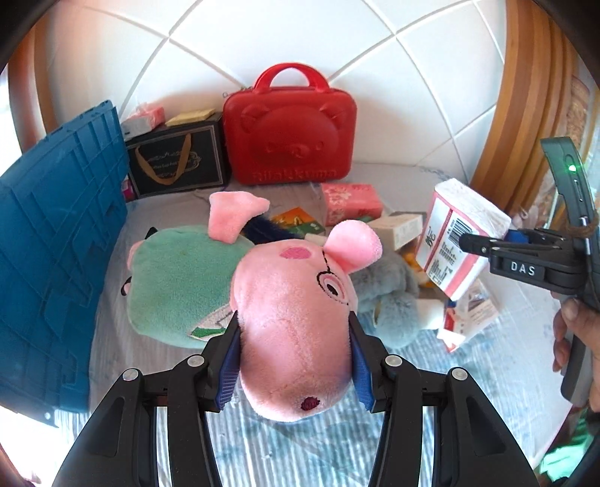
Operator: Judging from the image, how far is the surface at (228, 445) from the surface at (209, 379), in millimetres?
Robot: 236 millimeters
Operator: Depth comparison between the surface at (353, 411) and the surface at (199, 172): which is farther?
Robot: the surface at (199, 172)
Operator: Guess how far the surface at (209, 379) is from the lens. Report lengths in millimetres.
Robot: 68 millimeters
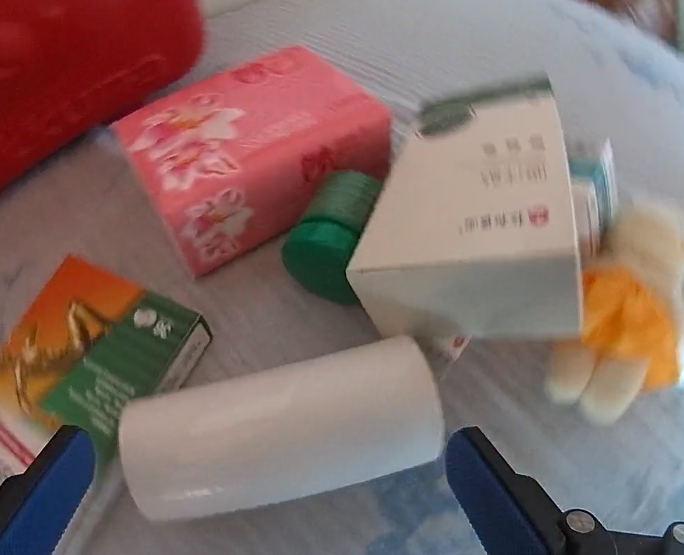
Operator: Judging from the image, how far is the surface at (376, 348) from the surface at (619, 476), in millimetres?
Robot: 132 millimeters
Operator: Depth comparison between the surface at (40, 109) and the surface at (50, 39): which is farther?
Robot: the surface at (40, 109)
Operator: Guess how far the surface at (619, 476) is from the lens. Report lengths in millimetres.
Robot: 147 millimeters
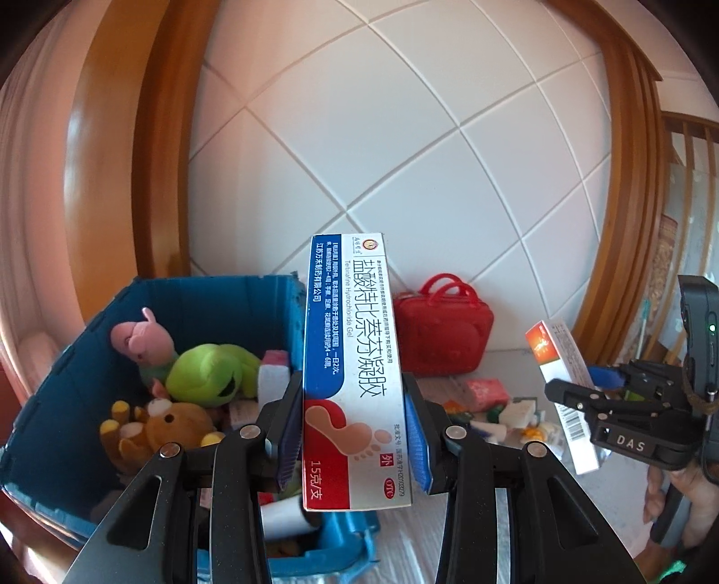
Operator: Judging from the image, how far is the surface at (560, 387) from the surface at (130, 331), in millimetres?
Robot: 571 millimeters
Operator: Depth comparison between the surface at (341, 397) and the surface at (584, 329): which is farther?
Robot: the surface at (584, 329)
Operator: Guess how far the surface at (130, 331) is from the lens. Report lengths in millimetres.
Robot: 354 millimeters
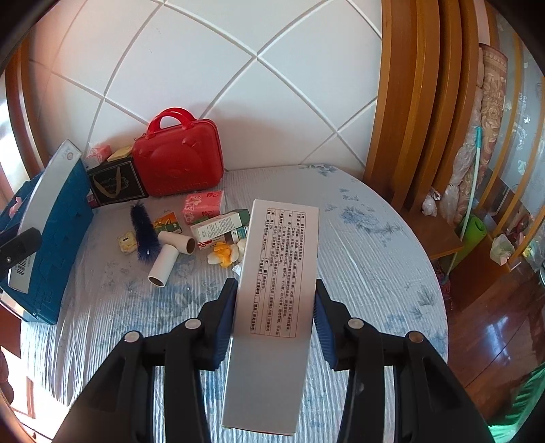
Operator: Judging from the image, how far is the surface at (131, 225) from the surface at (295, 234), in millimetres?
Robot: 691 millimeters
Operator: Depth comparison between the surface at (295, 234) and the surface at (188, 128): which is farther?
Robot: the surface at (188, 128)
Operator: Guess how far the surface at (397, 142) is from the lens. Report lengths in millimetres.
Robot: 667 millimeters
